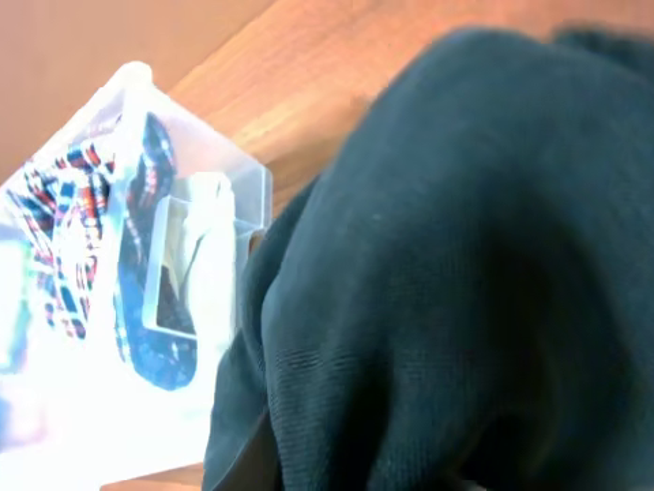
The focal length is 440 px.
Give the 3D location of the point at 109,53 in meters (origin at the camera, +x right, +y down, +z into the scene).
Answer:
(-0.261, -0.230, 0.535)

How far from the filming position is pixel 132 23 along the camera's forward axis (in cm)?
49.6

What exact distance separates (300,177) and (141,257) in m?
0.147

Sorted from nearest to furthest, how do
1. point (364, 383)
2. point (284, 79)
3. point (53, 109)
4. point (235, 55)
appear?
point (364, 383) < point (284, 79) < point (235, 55) < point (53, 109)

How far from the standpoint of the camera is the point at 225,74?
50.3 cm

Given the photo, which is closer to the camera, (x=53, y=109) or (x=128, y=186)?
(x=128, y=186)

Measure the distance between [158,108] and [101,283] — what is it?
132mm

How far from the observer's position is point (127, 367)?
25.5cm

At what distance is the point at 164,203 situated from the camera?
298 millimetres

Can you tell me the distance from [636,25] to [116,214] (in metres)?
0.303

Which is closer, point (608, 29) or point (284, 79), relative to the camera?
point (608, 29)

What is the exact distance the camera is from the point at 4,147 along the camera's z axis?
27.87 inches

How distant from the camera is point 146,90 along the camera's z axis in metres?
0.297

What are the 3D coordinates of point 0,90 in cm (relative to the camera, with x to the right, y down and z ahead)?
(-42.8, -20.3, 58.8)

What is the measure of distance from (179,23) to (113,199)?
0.330 meters

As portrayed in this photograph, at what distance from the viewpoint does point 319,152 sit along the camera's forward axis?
1.189ft

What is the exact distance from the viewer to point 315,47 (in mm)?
405
